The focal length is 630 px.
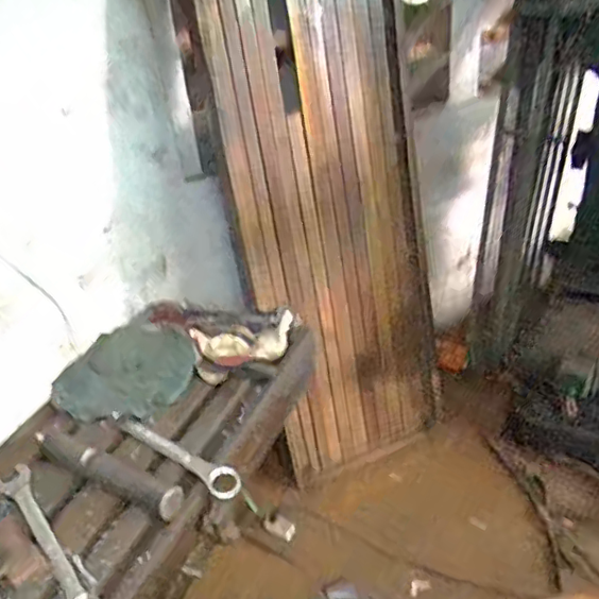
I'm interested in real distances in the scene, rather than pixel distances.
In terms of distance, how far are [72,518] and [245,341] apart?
29.9 cm

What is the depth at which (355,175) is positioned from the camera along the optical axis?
1551 millimetres

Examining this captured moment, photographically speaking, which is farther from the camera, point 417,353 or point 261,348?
point 417,353

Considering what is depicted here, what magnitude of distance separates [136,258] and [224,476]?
1.083m

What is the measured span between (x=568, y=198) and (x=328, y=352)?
769 millimetres

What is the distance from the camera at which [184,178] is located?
162.7cm

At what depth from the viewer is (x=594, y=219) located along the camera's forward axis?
5.846ft

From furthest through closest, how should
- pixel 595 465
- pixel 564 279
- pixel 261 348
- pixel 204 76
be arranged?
pixel 595 465 → pixel 564 279 → pixel 204 76 → pixel 261 348

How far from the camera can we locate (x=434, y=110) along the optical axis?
1.961m

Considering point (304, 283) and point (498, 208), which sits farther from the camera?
point (304, 283)

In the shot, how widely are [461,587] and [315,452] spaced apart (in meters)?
0.493

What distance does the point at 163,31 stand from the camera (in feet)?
4.657

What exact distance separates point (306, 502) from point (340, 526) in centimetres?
10.6

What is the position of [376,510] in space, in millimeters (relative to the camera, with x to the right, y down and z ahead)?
(203, 557, 1666)

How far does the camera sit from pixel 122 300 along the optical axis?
1.633 metres

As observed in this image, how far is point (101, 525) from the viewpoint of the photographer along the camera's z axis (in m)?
0.615

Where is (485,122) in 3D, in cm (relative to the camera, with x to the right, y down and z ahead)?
(61.3, -58.1, 207.5)

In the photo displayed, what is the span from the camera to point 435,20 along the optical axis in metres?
1.856

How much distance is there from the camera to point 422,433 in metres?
1.912

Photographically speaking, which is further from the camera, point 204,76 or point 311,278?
point 311,278

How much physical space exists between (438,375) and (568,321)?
1.478 ft

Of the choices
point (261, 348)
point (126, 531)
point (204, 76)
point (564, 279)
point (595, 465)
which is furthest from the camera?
point (595, 465)

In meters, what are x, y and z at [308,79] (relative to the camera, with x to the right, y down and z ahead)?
(0.020, -0.494, 1.414)
